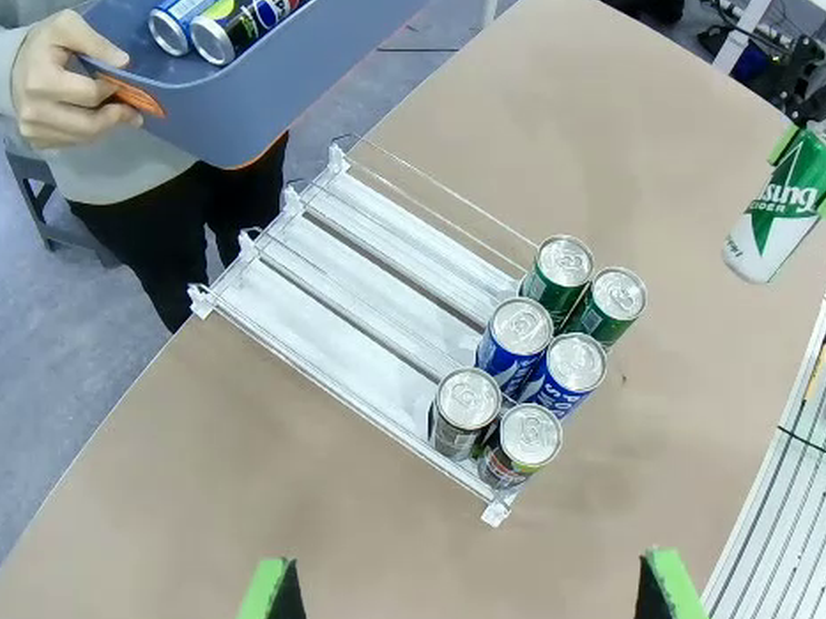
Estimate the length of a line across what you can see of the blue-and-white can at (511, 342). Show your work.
Real size ≈ 4.8 cm
Edges: (487, 328), (539, 359)
Apparent size = √((539 − 487)² + (359 − 328)²) = 61 px
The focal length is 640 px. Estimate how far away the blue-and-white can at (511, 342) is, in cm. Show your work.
Depth = focal length × real size ÷ apparent size = 640 × 4.8 ÷ 61 = 50.4 cm
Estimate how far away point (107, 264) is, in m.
1.547
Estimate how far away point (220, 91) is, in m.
0.370
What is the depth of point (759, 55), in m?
2.173
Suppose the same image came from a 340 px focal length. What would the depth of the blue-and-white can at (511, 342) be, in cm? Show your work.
Depth = focal length × real size ÷ apparent size = 340 × 4.8 ÷ 61 = 26.8 cm
